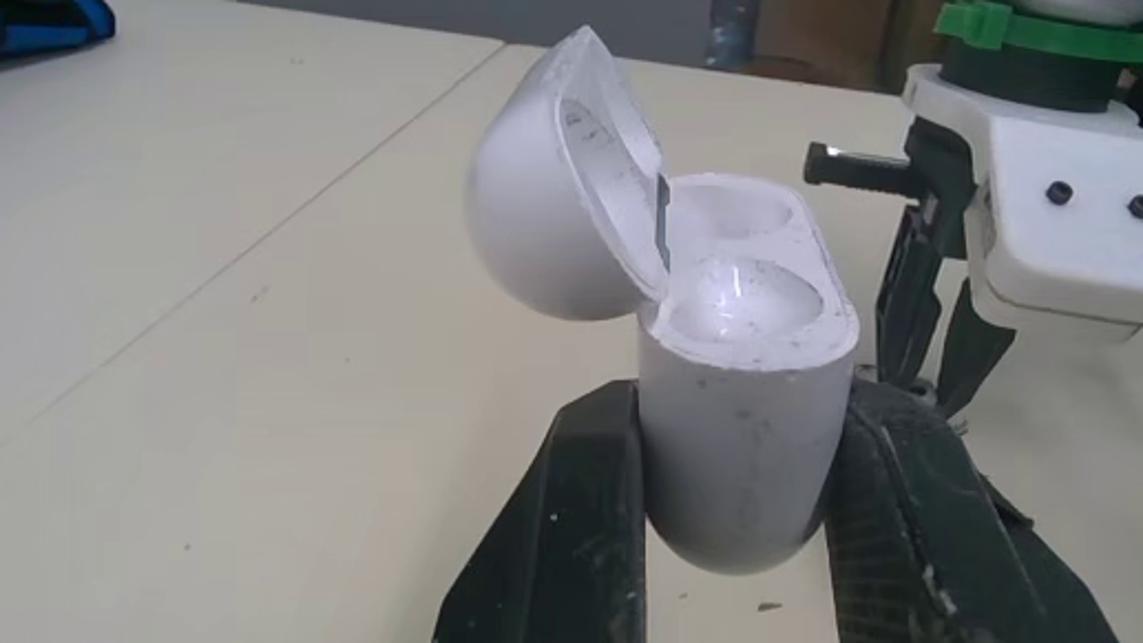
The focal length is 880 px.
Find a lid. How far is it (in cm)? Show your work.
Location: (564, 199)
Edge pixels: (515, 94), (625, 313)
Apparent size = √((625 − 515)² + (313 − 94)²) = 245 px
Real size ≈ 2.1 cm
Distance = focal length × real size ÷ apparent size = 880 × 2.1 ÷ 245 = 7.5 cm
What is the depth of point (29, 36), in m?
0.48
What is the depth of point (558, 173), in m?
0.07
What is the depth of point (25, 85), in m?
0.47
